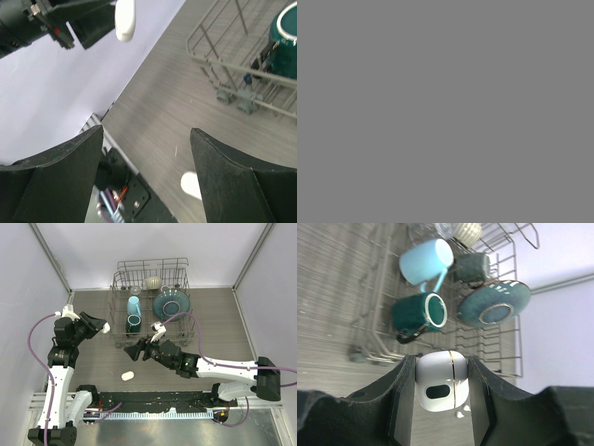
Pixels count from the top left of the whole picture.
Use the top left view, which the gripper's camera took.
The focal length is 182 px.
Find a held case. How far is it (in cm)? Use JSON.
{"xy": [125, 18], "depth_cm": 19.6}
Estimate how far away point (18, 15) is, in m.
0.193
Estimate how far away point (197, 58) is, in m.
0.273
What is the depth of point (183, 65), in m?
0.502
